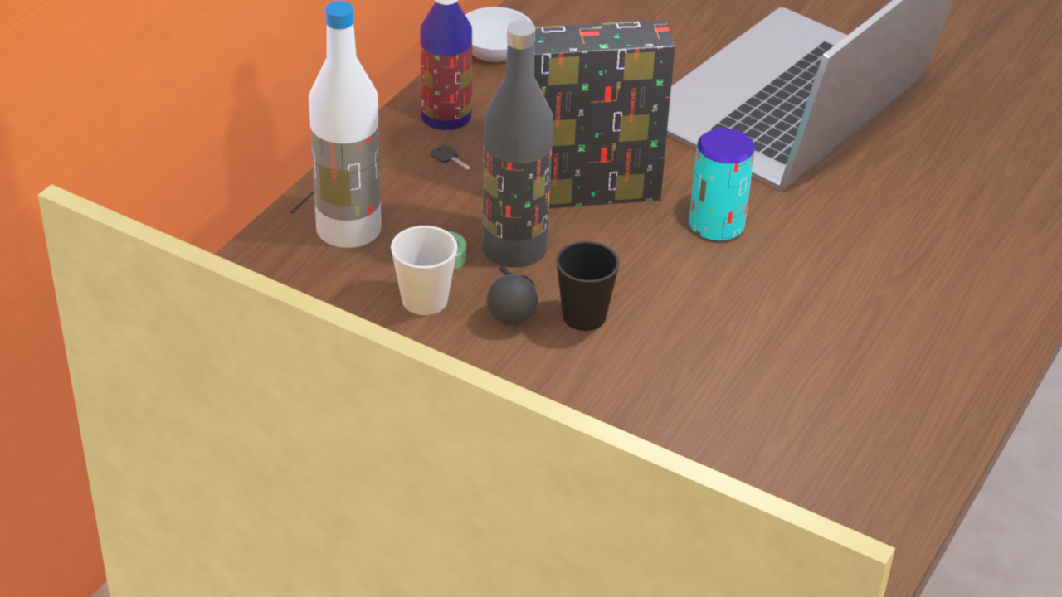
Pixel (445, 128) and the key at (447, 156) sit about 0.06 m from each other.
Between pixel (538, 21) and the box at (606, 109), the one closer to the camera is the box at (606, 109).
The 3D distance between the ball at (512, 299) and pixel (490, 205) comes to 0.13 m.
